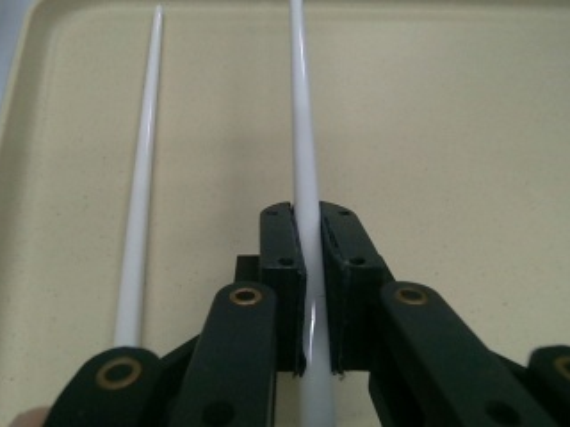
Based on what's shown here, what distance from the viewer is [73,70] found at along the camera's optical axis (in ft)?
0.498

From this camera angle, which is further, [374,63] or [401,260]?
[374,63]

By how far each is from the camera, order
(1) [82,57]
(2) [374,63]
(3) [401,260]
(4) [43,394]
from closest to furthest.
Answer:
(4) [43,394]
(3) [401,260]
(1) [82,57]
(2) [374,63]

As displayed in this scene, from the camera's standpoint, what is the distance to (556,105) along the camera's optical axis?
192 millimetres

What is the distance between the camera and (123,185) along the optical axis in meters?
0.126

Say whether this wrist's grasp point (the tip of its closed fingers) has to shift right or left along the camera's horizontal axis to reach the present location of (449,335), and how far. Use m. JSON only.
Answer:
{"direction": "right", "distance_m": 0.022}

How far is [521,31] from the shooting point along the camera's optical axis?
0.226 m

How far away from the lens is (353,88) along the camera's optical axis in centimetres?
17.4

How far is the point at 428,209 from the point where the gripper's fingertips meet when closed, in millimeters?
57

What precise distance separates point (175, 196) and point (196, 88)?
0.056m

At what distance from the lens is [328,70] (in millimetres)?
179

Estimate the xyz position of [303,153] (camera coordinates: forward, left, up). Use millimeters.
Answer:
(113, -5, 17)

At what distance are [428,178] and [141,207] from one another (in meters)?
0.106

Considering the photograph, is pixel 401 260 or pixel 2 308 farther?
pixel 401 260

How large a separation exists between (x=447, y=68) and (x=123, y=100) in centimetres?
15.4

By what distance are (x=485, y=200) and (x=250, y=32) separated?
12.8 centimetres

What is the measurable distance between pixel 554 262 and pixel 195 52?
16.5 centimetres

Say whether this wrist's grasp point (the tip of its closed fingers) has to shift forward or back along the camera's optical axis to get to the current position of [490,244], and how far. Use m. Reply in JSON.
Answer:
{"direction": "forward", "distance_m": 0.026}

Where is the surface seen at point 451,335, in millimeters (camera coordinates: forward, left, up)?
(62, -26, -19)

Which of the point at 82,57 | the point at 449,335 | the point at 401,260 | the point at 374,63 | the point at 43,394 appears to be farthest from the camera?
the point at 374,63

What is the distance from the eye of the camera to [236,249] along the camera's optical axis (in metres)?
0.119

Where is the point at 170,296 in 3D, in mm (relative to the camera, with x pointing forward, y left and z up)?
(108, 33, -24)

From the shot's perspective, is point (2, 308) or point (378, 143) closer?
point (2, 308)

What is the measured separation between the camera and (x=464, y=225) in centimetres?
14.2

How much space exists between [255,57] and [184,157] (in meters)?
0.068

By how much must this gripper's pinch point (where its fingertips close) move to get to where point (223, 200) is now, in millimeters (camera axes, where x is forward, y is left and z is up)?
(16, 25, 11)

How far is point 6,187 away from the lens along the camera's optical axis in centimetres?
11.3
